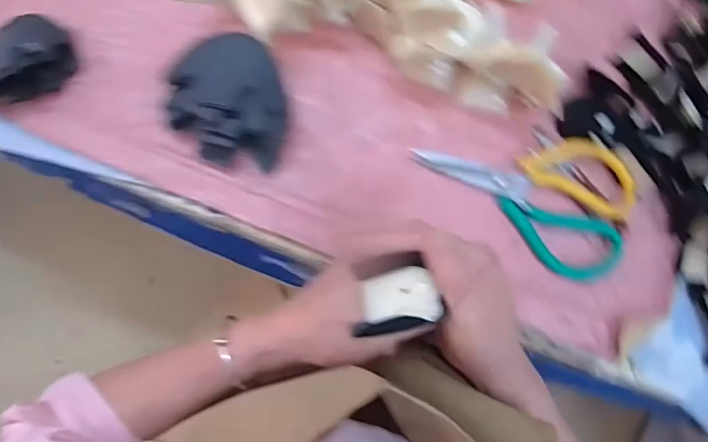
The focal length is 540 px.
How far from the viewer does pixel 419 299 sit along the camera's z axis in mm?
299

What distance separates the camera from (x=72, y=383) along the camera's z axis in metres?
0.338

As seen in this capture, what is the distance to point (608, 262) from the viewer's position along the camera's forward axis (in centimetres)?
41.3

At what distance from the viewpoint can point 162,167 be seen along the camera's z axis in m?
0.408

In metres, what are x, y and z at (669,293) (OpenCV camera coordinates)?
(0.282, 0.061, 0.410)

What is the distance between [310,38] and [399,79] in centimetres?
8.0

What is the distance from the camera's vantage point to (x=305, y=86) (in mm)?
415

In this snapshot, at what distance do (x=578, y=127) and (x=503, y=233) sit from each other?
0.375ft

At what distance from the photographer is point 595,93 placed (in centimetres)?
41.8

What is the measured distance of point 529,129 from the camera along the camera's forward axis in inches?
16.51

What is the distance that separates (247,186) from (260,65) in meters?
0.095

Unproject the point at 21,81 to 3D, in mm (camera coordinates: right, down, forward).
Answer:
(-273, -120, 373)

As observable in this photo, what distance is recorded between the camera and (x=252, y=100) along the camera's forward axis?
0.373 m

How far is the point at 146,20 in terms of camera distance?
42.1 centimetres

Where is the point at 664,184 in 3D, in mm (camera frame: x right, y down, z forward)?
(278, -31, 415)
